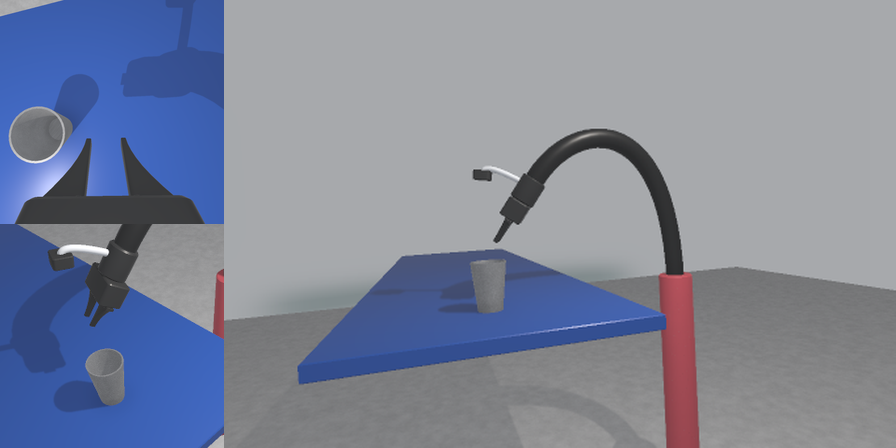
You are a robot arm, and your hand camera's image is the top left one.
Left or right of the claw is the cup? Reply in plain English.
To reach the cup, the hand has to go left.

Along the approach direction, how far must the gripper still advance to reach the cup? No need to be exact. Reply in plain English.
Only counting the approach direction, the cup is forward of the fingertip plane by 79 millimeters.

